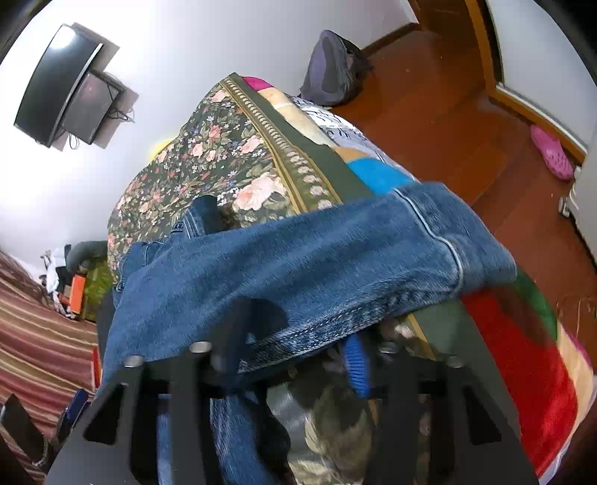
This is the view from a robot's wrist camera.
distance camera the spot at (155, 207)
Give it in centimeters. 56.8cm
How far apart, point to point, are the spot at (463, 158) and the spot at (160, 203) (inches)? 39.3in
